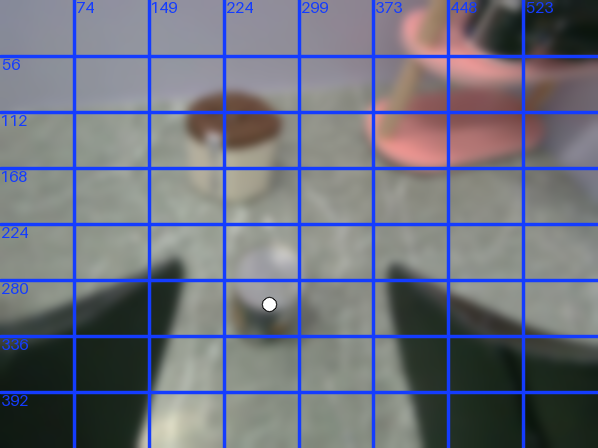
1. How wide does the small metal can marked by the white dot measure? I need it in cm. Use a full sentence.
The span of the small metal can marked by the white dot from edge to edge is 6.9 cm.
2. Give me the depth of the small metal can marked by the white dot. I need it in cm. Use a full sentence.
The small metal can marked by the white dot has a depth from the camera of 34.3 cm.
